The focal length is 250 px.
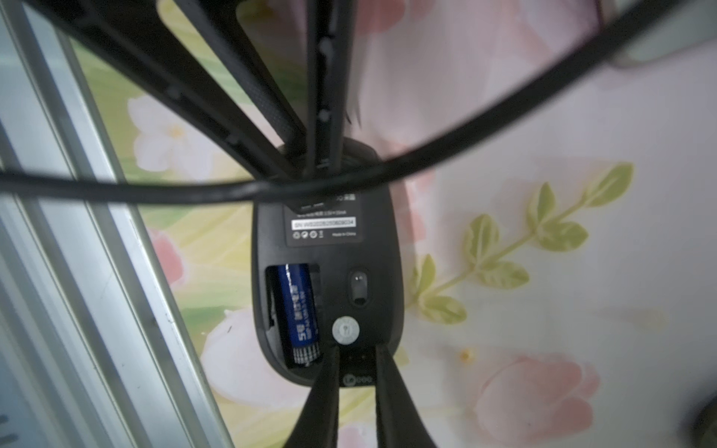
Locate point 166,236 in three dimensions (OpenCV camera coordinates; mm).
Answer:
(-92, 8, 122)

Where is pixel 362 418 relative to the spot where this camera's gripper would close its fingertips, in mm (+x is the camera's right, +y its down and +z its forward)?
(3, 52, 43)

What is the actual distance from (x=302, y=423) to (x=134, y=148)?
0.427 ft

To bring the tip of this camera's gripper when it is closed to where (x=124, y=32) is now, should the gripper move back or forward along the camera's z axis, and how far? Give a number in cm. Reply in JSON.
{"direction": "back", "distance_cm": 4.5}

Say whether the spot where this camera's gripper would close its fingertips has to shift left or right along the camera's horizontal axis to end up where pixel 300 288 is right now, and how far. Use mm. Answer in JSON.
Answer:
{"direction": "left", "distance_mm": 22}

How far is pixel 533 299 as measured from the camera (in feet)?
0.421

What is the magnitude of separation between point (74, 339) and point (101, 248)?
0.049 metres

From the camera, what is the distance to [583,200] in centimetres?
12.1

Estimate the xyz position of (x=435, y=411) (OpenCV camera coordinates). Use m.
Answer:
(0.044, 0.099, 0.138)

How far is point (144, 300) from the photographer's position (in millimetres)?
127

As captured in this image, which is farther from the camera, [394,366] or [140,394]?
[140,394]

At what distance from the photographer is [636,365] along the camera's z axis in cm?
13.5

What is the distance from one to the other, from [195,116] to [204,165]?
62 millimetres

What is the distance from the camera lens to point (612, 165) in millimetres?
118

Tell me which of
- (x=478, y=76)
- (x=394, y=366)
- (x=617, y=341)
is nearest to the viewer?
(x=394, y=366)

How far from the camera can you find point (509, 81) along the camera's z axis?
112 mm

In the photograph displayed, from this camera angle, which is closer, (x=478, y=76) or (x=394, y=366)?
(x=394, y=366)

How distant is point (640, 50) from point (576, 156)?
4.3 cm

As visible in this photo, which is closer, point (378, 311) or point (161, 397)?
point (378, 311)

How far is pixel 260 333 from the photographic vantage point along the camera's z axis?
0.320 feet

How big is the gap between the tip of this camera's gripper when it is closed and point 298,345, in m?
0.023

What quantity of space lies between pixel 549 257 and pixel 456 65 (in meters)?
0.098

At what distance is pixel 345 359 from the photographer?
0.095 meters

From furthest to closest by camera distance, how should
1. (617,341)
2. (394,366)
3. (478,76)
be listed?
(617,341) → (478,76) → (394,366)

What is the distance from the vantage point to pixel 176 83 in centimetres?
5.6

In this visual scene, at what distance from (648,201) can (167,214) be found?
232mm

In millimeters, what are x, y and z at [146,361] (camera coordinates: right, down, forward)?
(-110, 70, 132)
